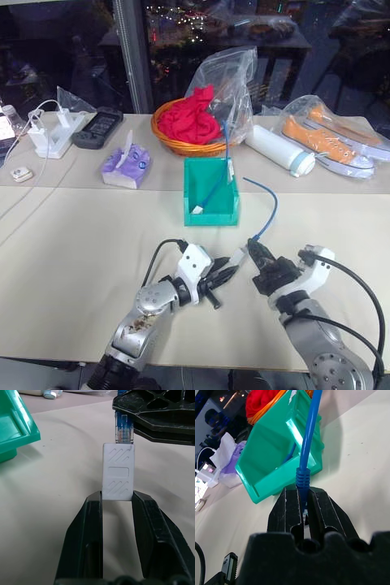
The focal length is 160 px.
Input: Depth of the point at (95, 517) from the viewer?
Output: 0.069m
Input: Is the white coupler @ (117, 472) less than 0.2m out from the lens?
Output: yes
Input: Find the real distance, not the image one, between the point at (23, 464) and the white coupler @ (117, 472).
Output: 0.110m
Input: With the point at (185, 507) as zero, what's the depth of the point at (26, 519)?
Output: -0.026m
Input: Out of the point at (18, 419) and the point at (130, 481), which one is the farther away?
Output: the point at (18, 419)
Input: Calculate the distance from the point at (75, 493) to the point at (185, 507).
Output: 0.097m
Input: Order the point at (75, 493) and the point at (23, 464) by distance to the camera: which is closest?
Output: the point at (75, 493)
